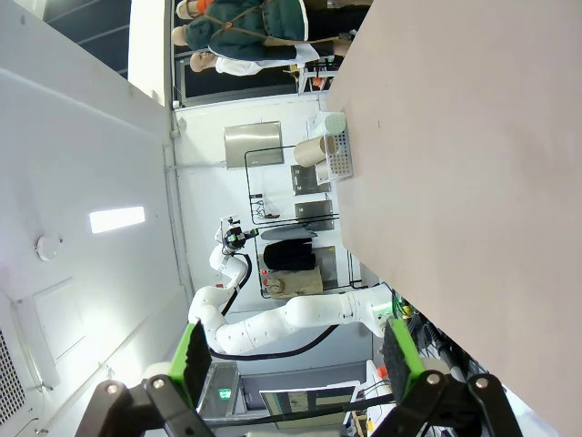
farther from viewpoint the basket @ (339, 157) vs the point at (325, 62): point at (325, 62)
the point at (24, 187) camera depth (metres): 1.433
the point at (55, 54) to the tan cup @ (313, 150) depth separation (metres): 0.602
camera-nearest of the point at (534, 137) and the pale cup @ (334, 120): point at (534, 137)
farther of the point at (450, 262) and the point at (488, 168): point at (450, 262)
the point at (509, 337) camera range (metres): 0.290
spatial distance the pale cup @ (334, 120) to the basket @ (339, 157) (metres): 0.112
